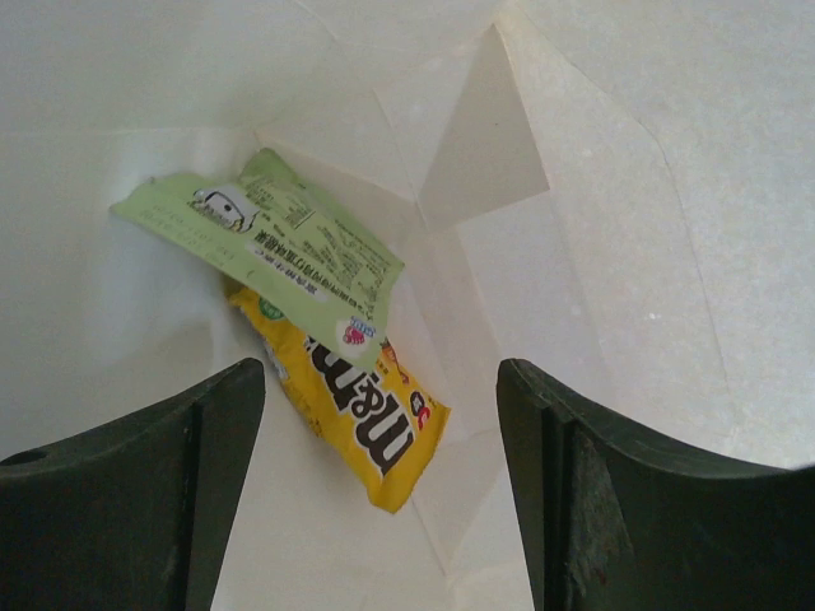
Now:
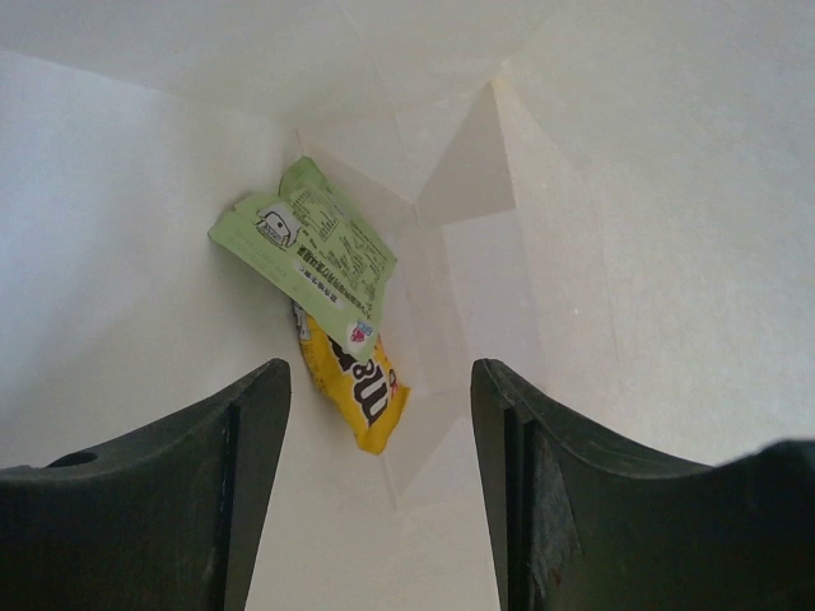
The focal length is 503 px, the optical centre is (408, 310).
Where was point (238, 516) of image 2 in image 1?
on the gripper
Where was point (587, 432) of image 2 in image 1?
on the gripper
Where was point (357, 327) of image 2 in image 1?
moved
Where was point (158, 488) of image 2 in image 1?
on the gripper
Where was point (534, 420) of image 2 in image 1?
on the gripper
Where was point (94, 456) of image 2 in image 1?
on the gripper
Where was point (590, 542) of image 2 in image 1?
on the gripper
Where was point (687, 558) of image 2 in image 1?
on the gripper
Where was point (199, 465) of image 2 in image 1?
on the gripper
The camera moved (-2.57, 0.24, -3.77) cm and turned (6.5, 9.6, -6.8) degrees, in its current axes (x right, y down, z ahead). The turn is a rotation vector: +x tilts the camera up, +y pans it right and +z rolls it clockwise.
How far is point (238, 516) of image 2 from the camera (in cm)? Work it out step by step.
In image 1: it moves with the camera, so can't triangulate
Estimated depth ~ 9.8 cm
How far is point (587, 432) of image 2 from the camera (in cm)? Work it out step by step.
In image 1: it moves with the camera, so can't triangulate
Estimated depth ~ 8.8 cm
